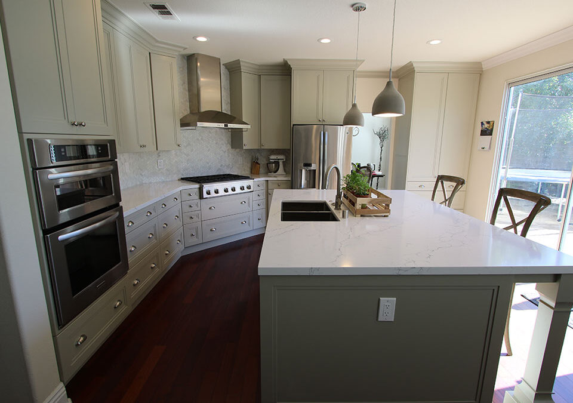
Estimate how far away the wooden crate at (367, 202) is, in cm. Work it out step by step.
Endpoints: (341, 200), (391, 201)
Actual size: about 35.6 cm
Size in the image = sqrt((391 - 341)^2 + (201 - 200)^2) = 50 px
Focal length: about 290 px
Distance = focal length * actual size / size in the image = 290 * 35.6 / 50 = 206.5 cm
